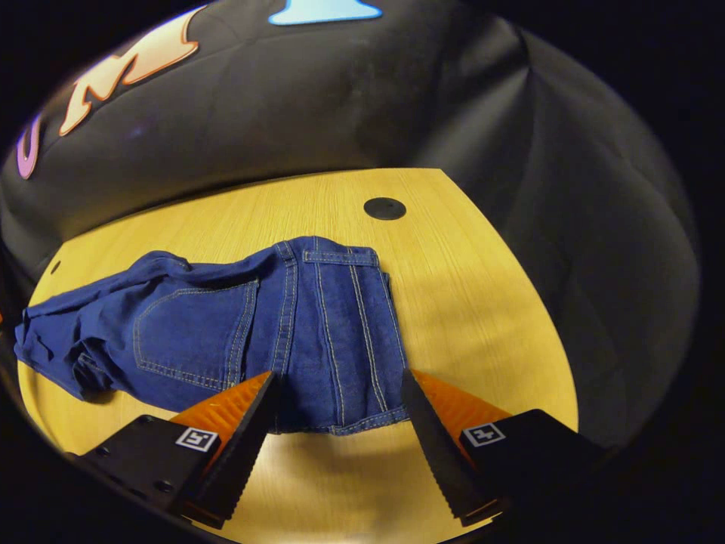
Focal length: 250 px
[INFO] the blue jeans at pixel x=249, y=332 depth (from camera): 172 millimeters
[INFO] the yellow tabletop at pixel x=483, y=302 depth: 226 millimeters
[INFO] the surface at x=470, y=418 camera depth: 83 millimeters
